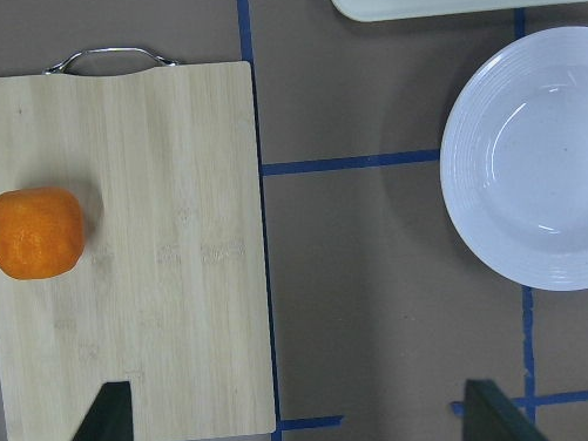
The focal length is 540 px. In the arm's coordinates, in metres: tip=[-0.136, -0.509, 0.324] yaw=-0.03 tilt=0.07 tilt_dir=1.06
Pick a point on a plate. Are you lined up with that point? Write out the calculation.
Plate: at (533, 162)
Spot straight below the gripper: (256, 246)
Error right in the picture: about 0.250 m
Error up in the picture: about 0.071 m
Picture right, in the arm's axes = (cos(yaw), sin(yaw)) = (cos(-0.03), sin(-0.03)) = (1.000, -0.030)
Picture up, in the arm's axes = (-sin(yaw), cos(yaw)) = (0.030, 1.000)
Move = error right * picture right + error up * picture up = 0.250 * (1.000, -0.030) + 0.071 * (0.030, 1.000) = (0.252, 0.064) m
Goal = tip + move = (-0.136, -0.509) + (0.252, 0.064) = (0.116, -0.445) m
Distance to move = sqrt(0.252^2 + 0.064^2) = 0.260 m
Lined up (within 0.02 m)? 0.260 >= 0.02, so no
